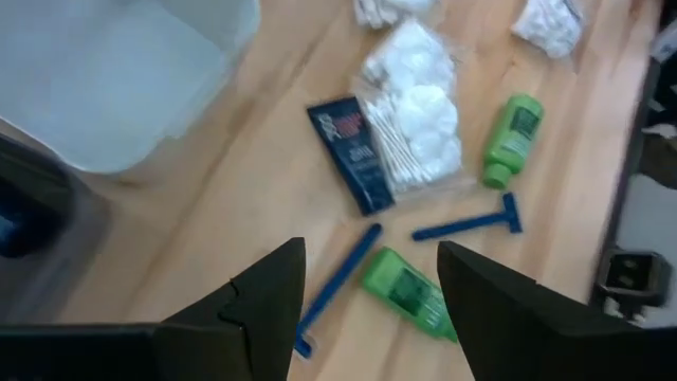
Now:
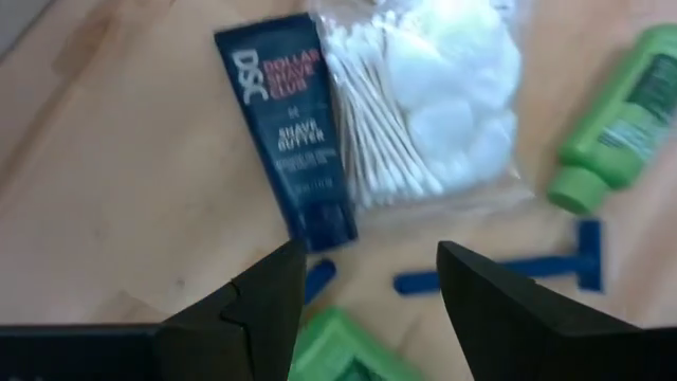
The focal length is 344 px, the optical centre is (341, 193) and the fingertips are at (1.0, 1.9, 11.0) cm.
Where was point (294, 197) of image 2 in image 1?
[361, 183]
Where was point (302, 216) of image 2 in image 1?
[366, 193]
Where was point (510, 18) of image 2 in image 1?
[447, 94]
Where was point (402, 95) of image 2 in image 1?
[406, 131]
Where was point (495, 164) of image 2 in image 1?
[454, 164]
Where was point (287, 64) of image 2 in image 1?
[346, 121]
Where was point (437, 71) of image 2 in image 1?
[422, 118]
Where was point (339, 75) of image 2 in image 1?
[373, 124]
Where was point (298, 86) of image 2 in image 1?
[355, 131]
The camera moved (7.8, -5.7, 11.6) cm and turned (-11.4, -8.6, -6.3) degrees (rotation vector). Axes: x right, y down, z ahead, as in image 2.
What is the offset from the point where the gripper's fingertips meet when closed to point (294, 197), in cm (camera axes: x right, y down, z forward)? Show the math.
Same point in image 1: (361, 183)
Lens distortion: small
Without the rotation = (361, 183) rotated by (11.4, 8.6, 6.3) degrees = (420, 118)
Parallax in x = 420 - 294 = 126 px
Pixels from centre = 420 - 341 = 79 px
Depth = (focal length × move right - pixels from centre × move ahead) / parallax = (344 × 7.8 - 79 × 11.6) / 126 = (2683.2 - 916.4) / 126 = 1766.8 / 126 = 14.0 cm
Right of the camera = (x - centre x) × depth / focal length = (294 - 341) × 14.0 / 344 = -1.9 cm
Down from the camera = (y - centre y) × depth / focal length = (197 - 193) × 14.0 / 344 = 0.2 cm
Offset = (right, down, depth) - fingertips = (-1.9, 0.2, 14.0) - (1.0, 1.9, 11.0) = (-2.9, -1.7, 3.0) cm
If I closed now, would that point be between the fingertips? no
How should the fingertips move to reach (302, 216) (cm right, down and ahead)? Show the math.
Same point in image 1: (366, 193)
Lens distortion: small
Without the rotation = (366, 193) rotated by (11.4, 8.6, 6.3) degrees = (424, 129)
Parallax in x = 424 - 302 = 122 px
Pixels from centre = 424 - 341 = 83 px
Depth = (focal length × move right - pixels from centre × move ahead) / parallax = (344 × 7.8 - 83 × 11.6) / 122 = (2683.2 - 962.8) / 122 = 1720.4 / 122 = 14.1 cm
Right of the camera = (x - centre x) × depth / focal length = (302 - 341) × 14.1 / 344 = -1.6 cm
Down from the camera = (y - centre y) × depth / focal length = (216 - 193) × 14.1 / 344 = 0.9 cm
Offset = (right, down, depth) - fingertips = (-1.6, 0.9, 14.1) - (1.0, 1.9, 11.0) = (-2.6, -1.0, 3.1) cm
If I closed now, would that point be between the fingertips? no
